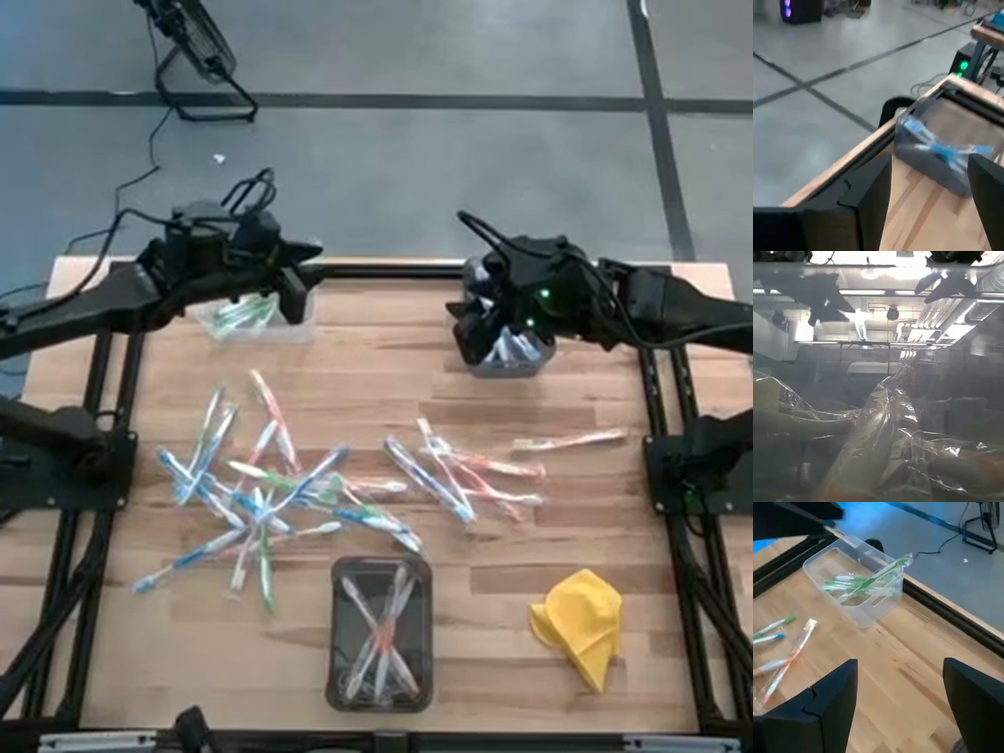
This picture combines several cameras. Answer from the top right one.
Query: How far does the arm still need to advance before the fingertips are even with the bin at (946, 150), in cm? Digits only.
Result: 30.7
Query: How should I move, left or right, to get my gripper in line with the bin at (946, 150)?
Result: right
